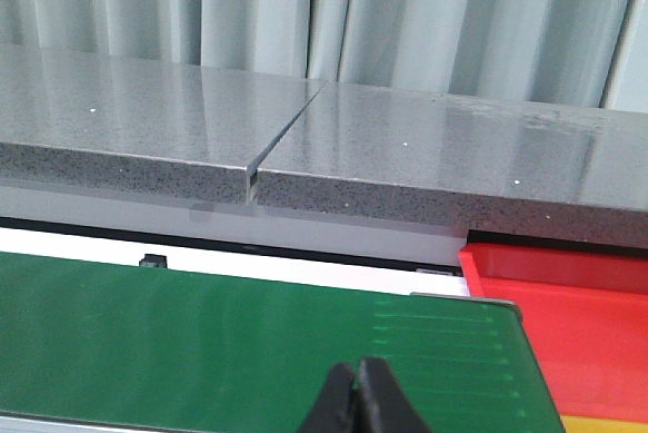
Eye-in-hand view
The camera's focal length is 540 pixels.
- Distance of the red tray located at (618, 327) from the gripper fingertips, in cm? Digits only.
= 44.8
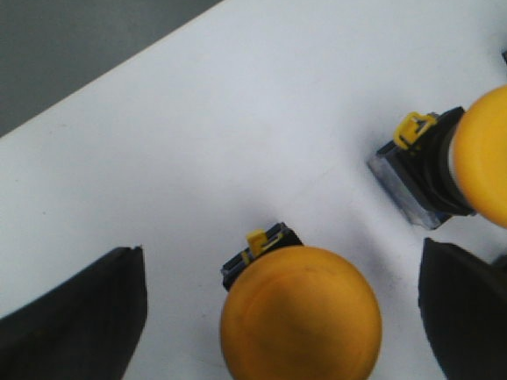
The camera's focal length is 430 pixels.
- Distance of the yellow button located at (301, 325) from the gripper fingertips, in cm? Digits only.
= 1.7
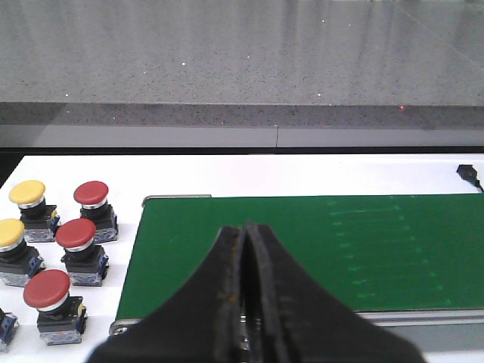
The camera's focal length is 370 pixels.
- Distance of the red button located at (48, 287) from the gripper fingertips, in cm? Digits only.
= 28.5
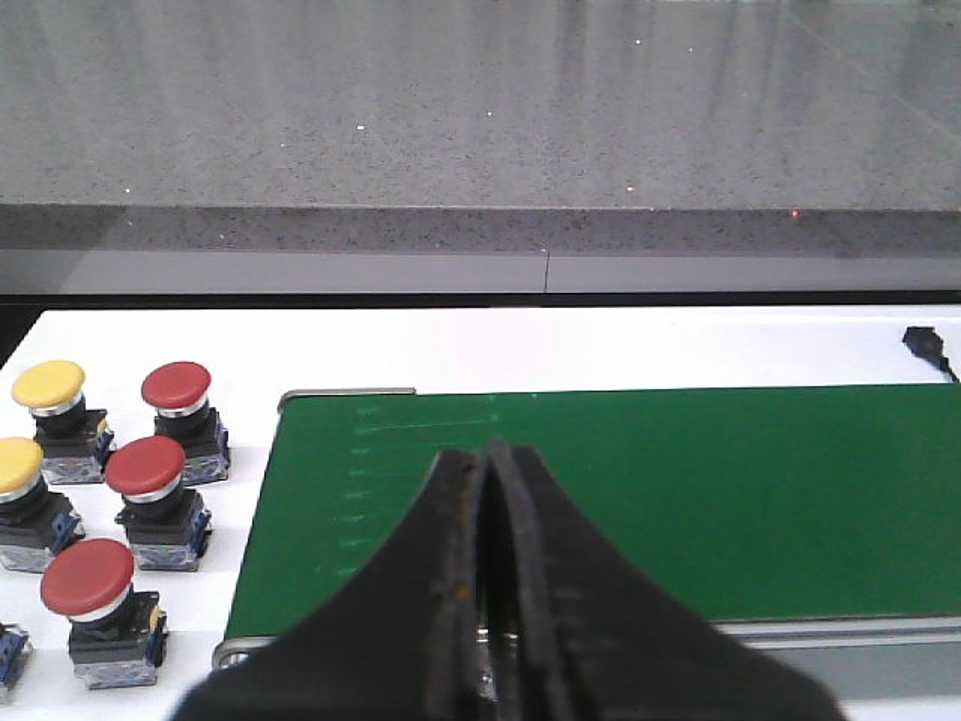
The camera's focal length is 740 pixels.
- Distance of the yellow button located at (45, 386) from the gripper fingertips, in cm? Digits only.
= 39.9
